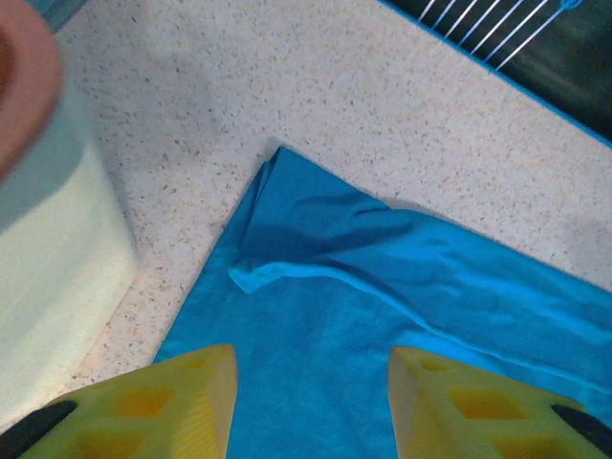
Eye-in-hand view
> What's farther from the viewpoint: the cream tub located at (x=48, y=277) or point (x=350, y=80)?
Point (x=350, y=80).
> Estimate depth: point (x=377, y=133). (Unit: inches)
Approximately 13.8 in.
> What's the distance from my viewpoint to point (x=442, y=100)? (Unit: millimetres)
Approximately 386 mm.
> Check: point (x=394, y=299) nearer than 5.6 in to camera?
No.
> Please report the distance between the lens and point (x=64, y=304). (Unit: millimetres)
Approximately 145 mm.
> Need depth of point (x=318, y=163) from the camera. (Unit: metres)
Approximately 0.321 m.
